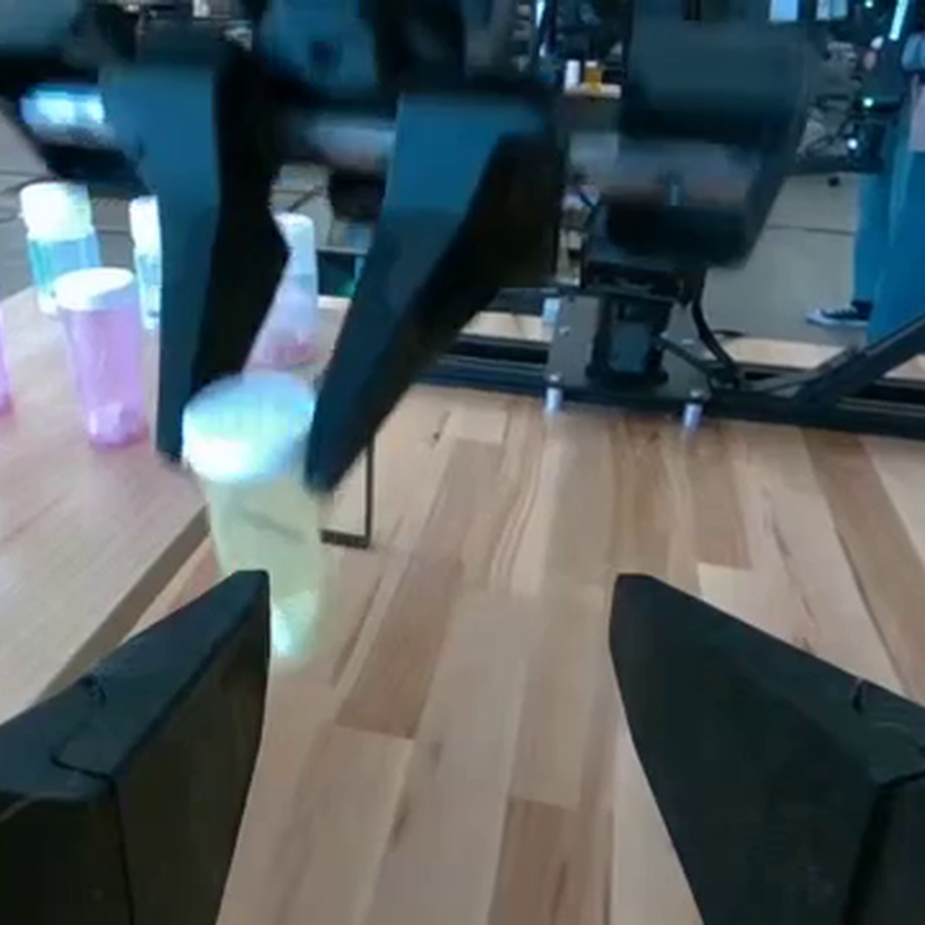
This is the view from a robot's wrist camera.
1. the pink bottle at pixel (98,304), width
2.5 cm
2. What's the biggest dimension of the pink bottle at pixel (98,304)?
6.3 cm
